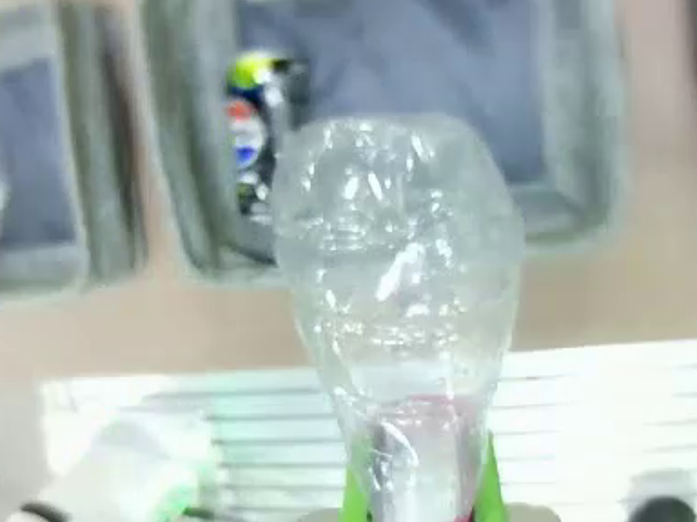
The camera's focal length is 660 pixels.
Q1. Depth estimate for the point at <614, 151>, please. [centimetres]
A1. The depth is 35.3 centimetres.

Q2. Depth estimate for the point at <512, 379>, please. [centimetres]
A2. The depth is 63.2 centimetres.

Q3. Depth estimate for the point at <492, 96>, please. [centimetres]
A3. The depth is 43.0 centimetres.

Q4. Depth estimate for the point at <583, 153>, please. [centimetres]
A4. The depth is 40.4 centimetres.

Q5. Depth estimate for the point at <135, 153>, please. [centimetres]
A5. The depth is 51.0 centimetres.

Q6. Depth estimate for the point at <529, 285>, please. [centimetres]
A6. The depth is 45.9 centimetres.

